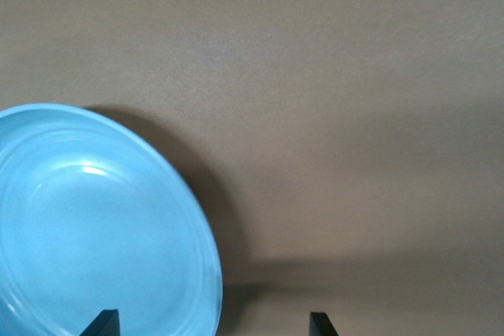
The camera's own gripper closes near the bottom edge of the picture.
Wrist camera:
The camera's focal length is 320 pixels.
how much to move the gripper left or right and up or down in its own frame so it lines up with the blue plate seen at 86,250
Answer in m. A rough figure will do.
It's 0.09 m to the left and 0.02 m up in the gripper's frame.
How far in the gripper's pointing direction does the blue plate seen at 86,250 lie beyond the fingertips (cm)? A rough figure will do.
Approx. 6 cm.
